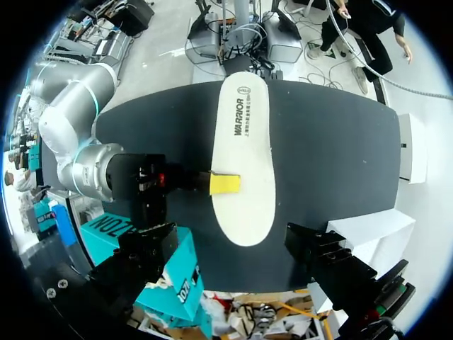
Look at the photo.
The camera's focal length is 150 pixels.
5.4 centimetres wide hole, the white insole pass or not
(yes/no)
no
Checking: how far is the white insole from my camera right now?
19.2 centimetres
